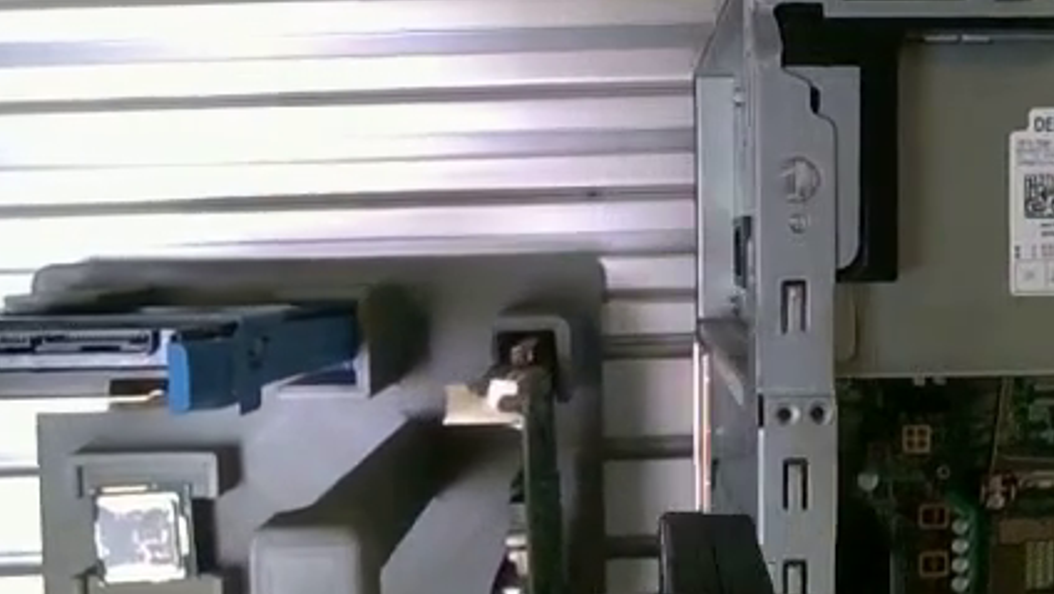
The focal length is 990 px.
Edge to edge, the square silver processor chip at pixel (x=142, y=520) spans 3.5 centimetres.
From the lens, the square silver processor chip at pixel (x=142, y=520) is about 36.2 centimetres away.
